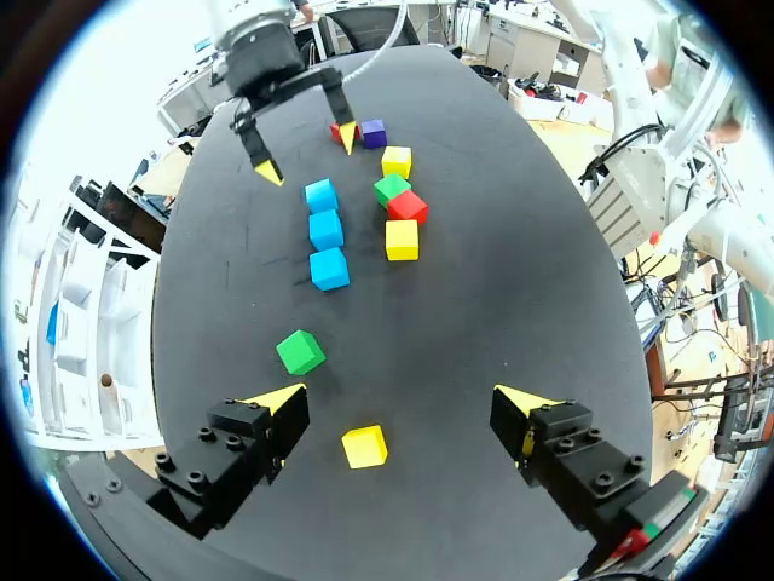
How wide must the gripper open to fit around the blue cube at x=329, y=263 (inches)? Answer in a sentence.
To grasp the blue cube at x=329, y=263, the gripper must open about 1.4 in.
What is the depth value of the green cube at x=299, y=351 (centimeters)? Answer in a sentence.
The green cube at x=299, y=351 has a depth from the camera of 21.1 cm.
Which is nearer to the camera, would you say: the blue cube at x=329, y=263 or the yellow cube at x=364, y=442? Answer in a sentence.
Of the blue cube at x=329, y=263 and the yellow cube at x=364, y=442, the camera is closer to the yellow cube.
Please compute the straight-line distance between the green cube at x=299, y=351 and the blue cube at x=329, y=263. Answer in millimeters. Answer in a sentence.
The Euclidean distance from the green cube at x=299, y=351 to the blue cube at x=329, y=263 measures 87 mm.
